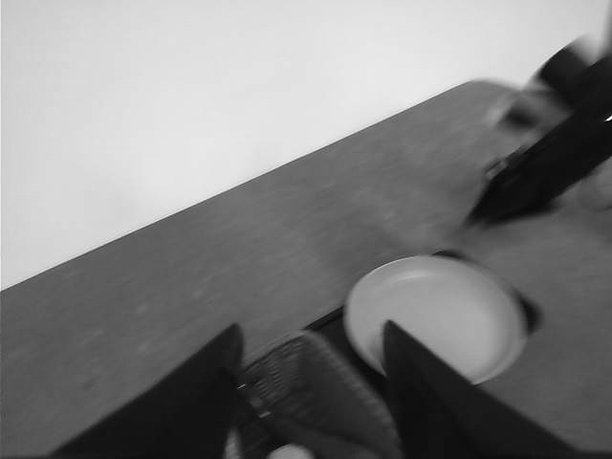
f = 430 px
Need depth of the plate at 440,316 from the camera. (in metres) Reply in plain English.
Around 0.561 metres.

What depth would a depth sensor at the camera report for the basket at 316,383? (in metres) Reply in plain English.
About 0.474 metres.

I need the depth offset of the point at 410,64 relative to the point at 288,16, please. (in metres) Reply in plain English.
0.218 metres behind.

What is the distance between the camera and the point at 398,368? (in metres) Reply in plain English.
About 0.104 metres.

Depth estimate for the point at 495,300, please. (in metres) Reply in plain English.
0.567 metres.

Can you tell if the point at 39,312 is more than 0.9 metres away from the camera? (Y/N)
N.

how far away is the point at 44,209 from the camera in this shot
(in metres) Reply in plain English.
About 0.691 metres from the camera.

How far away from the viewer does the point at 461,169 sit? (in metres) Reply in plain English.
It's 0.835 metres away.

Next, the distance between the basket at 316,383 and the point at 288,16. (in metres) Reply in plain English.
About 0.610 metres, straight-line.

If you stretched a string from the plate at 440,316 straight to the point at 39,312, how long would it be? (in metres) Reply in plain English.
I get 0.594 metres.

